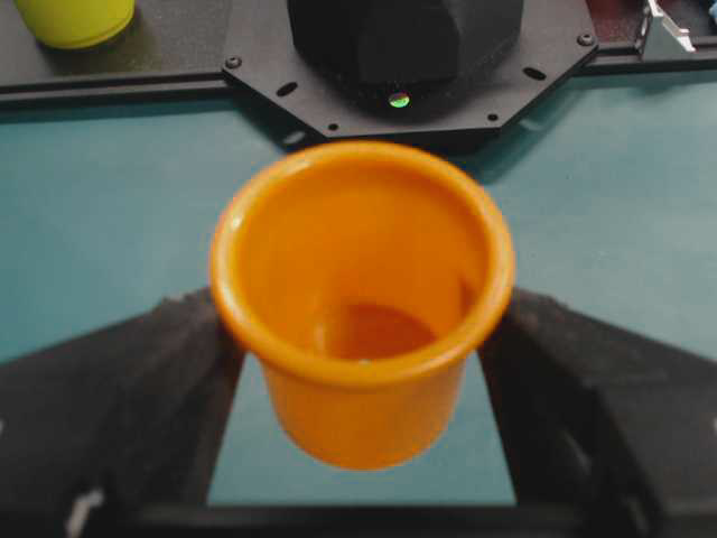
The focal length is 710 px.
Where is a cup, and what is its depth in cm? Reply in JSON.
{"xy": [362, 263], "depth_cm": 16.1}
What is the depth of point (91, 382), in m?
0.088
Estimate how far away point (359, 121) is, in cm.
34.5
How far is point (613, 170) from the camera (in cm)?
33.0
